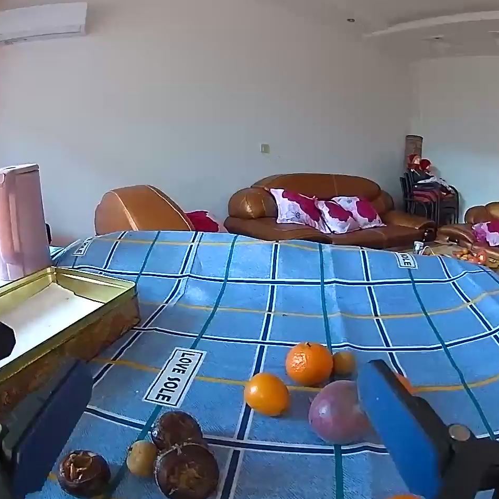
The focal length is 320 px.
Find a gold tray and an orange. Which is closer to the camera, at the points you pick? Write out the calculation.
Gold tray: at (105, 311), depth ≈ 35.3 cm
Orange: at (308, 362), depth ≈ 28.4 cm
Comparison: 28.4 < 35.3
Answer: orange
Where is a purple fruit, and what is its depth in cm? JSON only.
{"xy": [338, 417], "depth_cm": 20.7}
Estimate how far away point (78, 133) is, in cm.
224.2
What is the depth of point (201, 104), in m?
2.600
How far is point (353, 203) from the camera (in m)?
2.919
